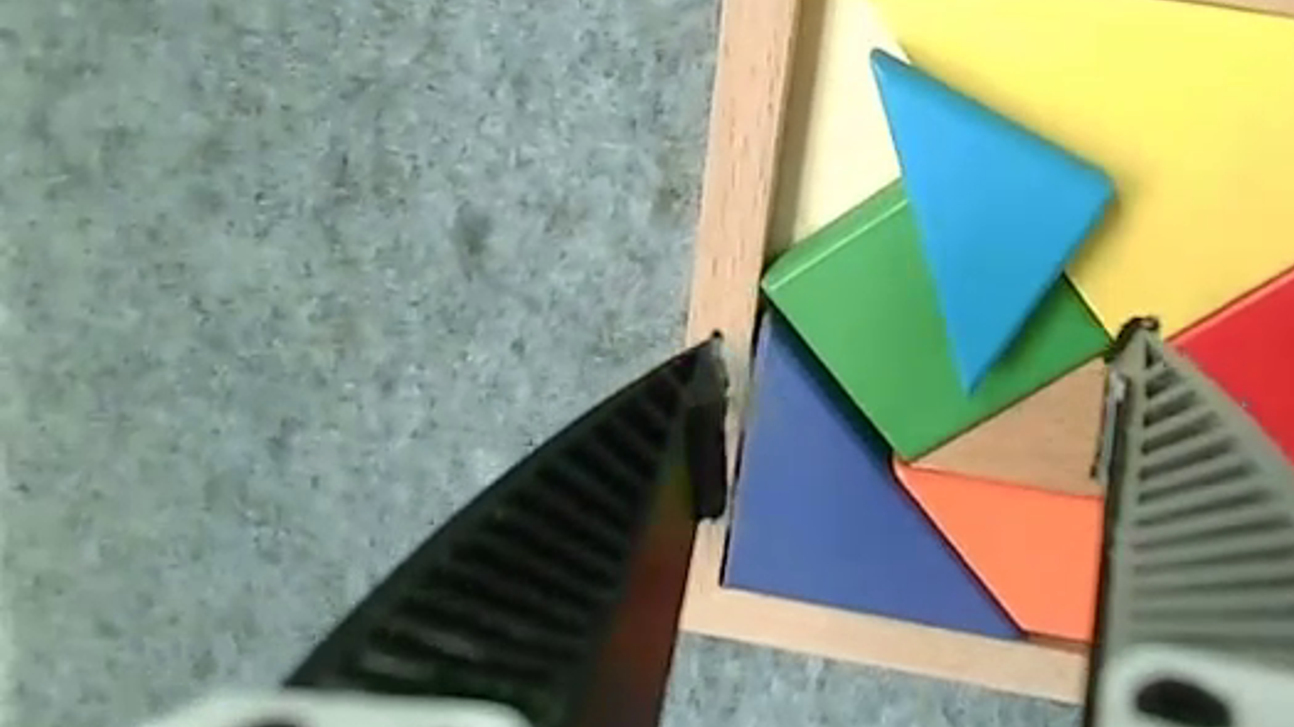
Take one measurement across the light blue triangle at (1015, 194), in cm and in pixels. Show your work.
True size ≈ 2.4 cm
Opposite edges: (917, 222), (1100, 170)
Size in pixels = √((1100 - 917)² + (222 - 170)²) = 190 px
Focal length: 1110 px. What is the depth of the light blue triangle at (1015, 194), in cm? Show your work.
Distance from the camera = focal length × true size / size in pixels = 1110 × 2.4 / 190 = 14.0 cm
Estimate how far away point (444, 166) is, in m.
0.168
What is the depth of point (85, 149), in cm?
17.4
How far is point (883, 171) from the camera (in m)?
0.157
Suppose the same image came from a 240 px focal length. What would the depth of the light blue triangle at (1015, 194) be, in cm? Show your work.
Distance from the camera = focal length × true size / size in pixels = 240 × 2.4 / 190 = 3.0 cm
